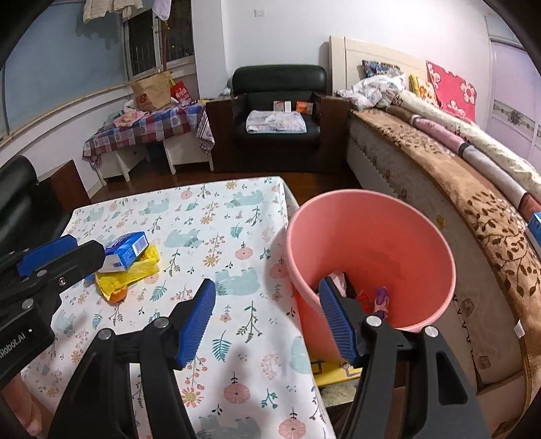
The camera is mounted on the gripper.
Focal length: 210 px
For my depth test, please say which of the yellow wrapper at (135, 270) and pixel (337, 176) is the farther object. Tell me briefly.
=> Pixel (337, 176), by depth.
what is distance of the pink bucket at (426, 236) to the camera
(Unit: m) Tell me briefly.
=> Depth: 0.239 metres.
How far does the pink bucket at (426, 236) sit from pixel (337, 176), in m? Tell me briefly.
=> Just about 1.195 metres.
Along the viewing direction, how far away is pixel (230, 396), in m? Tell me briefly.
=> It's 0.136 metres away.
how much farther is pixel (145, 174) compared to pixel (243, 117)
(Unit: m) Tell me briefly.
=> By about 0.303 metres.
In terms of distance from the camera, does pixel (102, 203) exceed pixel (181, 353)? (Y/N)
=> Y.
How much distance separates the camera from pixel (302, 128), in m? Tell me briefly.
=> I'd estimate 1.162 metres.
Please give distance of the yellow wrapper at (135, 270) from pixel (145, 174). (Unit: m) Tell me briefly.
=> Best guess: 1.782 metres.
